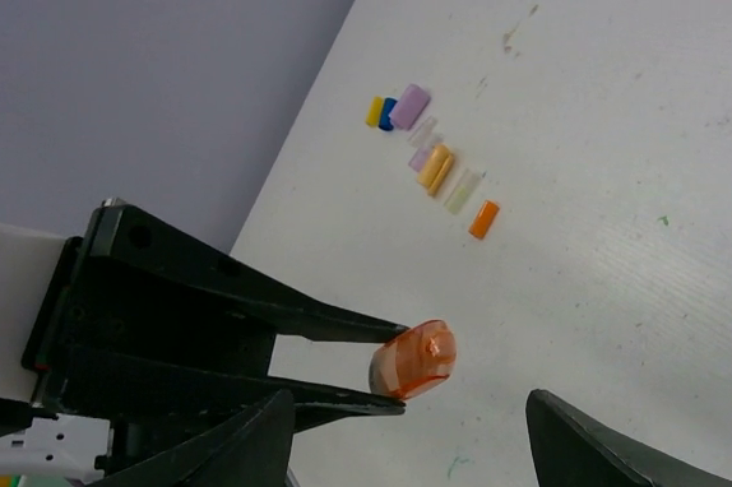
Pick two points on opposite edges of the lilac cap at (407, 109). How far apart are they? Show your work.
Actual span ~ 4.4 cm
Edges: (396, 127), (421, 89)
Span in pixels = sqrt((421 - 396)**2 + (127 - 89)**2) = 45 px
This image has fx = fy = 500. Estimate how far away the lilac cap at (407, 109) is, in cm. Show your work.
Depth = focal length * actual span / span in pixels = 500 * 4.4 / 45 = 48.9 cm
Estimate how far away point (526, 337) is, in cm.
36.7
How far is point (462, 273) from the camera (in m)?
0.42
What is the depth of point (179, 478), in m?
0.08
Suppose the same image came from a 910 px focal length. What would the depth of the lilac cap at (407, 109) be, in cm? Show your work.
Depth = focal length * actual span / span in pixels = 910 * 4.4 / 45 = 89.0 cm
